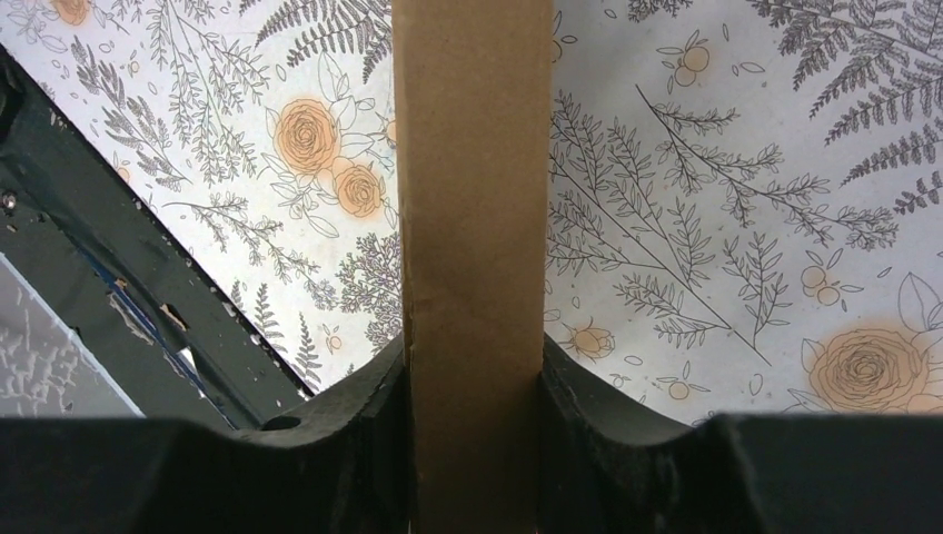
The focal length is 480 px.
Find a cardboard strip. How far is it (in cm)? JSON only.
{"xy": [469, 45], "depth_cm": 8.6}
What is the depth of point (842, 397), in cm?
21.1
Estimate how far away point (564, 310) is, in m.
0.239
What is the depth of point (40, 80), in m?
0.302
